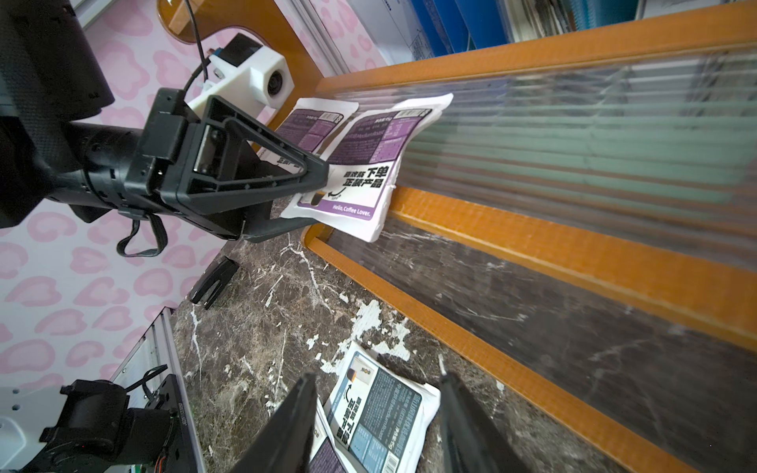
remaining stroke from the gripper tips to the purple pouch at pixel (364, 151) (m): 0.141
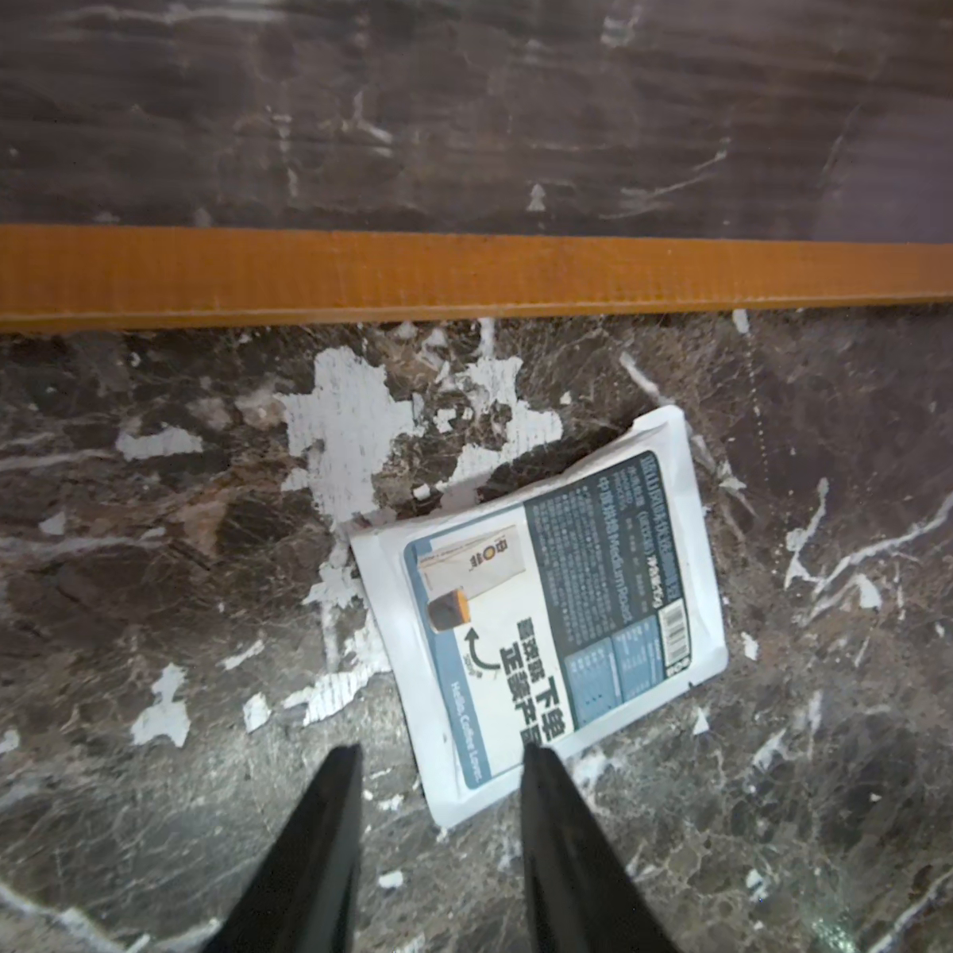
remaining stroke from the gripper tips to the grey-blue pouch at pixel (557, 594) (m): 0.080
